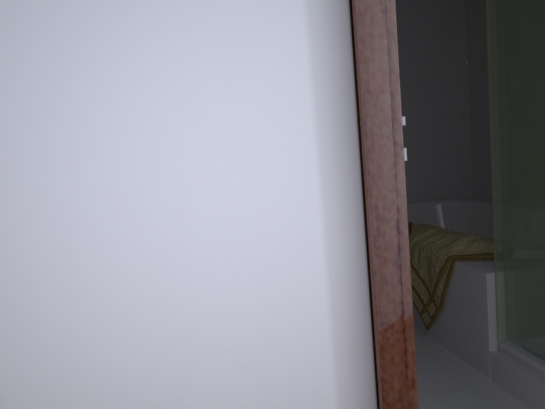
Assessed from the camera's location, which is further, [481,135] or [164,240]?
[481,135]

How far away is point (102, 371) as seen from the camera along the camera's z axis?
3.44ft

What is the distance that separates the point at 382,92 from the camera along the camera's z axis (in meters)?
1.05

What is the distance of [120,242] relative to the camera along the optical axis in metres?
1.03

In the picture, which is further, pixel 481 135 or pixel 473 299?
pixel 481 135

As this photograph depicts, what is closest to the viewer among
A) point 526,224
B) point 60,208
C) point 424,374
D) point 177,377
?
point 60,208

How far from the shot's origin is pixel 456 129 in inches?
160

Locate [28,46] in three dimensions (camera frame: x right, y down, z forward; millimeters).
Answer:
(-421, -273, 956)

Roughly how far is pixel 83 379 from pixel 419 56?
11.4ft

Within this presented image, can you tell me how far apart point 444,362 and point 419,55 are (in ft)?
7.48

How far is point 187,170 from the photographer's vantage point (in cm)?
104

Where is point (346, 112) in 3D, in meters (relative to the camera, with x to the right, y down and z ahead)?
(0.15, -0.18, 1.10)

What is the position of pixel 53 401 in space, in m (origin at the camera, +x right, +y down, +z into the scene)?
(-0.41, 0.37, 1.03)

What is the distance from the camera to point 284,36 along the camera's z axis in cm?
105

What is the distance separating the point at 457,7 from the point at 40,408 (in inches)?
151

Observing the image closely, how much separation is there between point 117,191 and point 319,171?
39 centimetres

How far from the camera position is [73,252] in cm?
101

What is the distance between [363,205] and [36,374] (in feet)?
2.42

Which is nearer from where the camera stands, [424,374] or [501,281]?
[501,281]

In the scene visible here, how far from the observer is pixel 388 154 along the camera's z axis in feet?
3.51

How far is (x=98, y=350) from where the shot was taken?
3.42 feet

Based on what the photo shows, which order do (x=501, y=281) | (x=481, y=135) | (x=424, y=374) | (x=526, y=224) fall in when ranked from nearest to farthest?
(x=526, y=224)
(x=501, y=281)
(x=424, y=374)
(x=481, y=135)

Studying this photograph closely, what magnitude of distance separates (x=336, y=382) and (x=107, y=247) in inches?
21.4
